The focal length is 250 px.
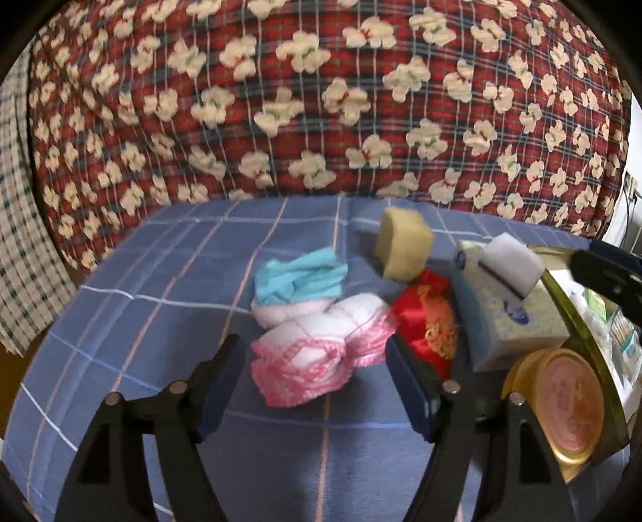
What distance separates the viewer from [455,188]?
1.267ft

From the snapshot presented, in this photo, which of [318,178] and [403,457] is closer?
[403,457]

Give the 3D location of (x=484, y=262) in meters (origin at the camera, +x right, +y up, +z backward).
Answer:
(0.133, 0.010, -0.159)

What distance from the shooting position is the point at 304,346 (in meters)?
0.136

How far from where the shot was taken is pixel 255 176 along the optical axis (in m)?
0.394

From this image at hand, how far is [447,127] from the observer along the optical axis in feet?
0.997

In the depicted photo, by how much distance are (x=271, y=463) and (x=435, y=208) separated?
0.436 metres

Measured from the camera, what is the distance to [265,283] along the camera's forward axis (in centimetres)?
18.3

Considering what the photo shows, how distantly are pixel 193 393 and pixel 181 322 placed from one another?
0.525 feet

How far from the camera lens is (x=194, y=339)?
0.190 meters

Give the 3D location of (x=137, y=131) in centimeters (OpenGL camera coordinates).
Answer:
(-34.0, 27.5, -31.7)

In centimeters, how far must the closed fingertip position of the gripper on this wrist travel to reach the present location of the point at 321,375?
2.5

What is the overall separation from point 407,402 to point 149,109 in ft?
1.667

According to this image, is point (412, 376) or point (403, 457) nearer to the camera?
point (412, 376)

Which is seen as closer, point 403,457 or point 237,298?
point 403,457

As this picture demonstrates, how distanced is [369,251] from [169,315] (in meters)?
0.233

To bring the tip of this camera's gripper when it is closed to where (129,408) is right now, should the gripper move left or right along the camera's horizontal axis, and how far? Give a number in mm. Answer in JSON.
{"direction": "left", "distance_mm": 65}

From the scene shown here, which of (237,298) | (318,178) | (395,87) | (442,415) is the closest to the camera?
(442,415)

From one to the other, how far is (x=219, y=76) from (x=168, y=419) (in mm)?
414

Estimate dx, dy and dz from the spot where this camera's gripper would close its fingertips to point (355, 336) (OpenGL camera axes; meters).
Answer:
(0.026, -0.004, -0.019)

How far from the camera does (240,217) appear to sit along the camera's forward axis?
369 mm

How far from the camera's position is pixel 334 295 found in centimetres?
18.6

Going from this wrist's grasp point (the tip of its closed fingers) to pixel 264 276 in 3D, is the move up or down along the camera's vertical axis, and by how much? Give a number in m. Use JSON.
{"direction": "up", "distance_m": 0.033}

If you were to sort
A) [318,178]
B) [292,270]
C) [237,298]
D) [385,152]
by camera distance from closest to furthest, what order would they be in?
[292,270] → [237,298] → [385,152] → [318,178]

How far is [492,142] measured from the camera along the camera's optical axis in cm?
30.6

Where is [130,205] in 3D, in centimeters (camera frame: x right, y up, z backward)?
(-43.5, 16.3, -44.4)

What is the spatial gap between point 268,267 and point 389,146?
29.4 cm
